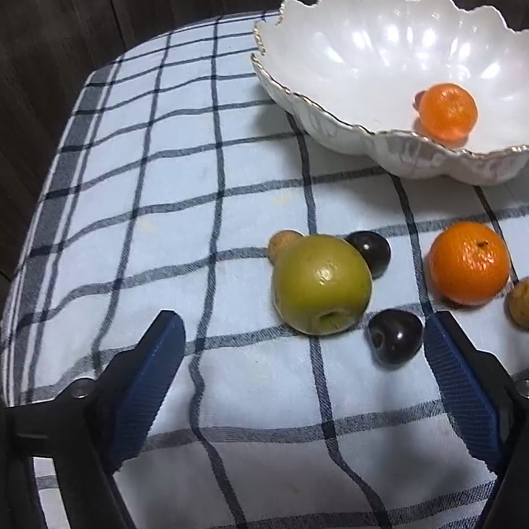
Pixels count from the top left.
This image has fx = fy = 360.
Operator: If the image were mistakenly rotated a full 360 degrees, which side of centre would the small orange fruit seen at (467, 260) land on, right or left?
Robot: Right.
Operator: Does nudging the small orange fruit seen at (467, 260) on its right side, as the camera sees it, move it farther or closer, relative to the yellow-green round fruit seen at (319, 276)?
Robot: Closer.
